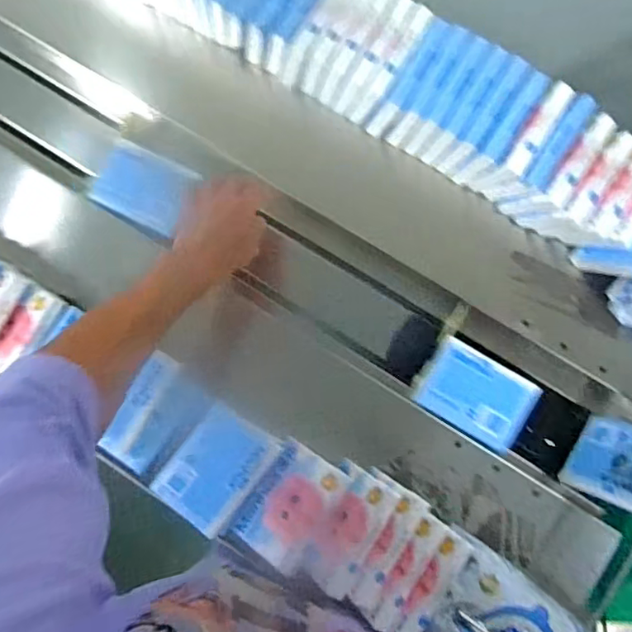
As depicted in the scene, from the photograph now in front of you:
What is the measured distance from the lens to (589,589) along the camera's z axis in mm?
571

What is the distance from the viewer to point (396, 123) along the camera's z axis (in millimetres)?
666

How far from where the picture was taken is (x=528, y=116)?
0.623 m

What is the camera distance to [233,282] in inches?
30.45

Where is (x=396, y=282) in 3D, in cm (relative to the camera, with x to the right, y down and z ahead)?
(10.0, -4.0, 69.8)

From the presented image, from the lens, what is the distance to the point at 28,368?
39.2cm

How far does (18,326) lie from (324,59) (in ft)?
1.495

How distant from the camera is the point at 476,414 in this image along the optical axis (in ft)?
2.056

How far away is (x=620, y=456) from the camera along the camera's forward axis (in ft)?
1.873

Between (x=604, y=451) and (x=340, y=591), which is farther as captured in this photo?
(x=604, y=451)

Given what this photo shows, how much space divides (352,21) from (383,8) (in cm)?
4.0

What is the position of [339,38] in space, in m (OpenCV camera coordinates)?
(0.027, -0.307, 0.652)

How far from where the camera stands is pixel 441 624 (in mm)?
506

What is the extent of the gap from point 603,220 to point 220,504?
0.499 metres

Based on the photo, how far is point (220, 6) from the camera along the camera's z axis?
0.676 m

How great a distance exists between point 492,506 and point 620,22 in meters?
1.147

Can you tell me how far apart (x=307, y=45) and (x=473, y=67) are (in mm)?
189

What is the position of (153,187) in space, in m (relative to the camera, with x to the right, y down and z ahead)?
(-0.208, -0.163, 0.746)

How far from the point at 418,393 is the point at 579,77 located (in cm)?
108.2

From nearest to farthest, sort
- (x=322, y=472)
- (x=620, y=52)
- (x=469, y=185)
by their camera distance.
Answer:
1. (x=322, y=472)
2. (x=469, y=185)
3. (x=620, y=52)

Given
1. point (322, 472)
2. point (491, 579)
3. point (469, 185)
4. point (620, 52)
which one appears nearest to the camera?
point (491, 579)

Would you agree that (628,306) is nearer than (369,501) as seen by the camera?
No

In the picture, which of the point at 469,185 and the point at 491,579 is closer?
the point at 491,579
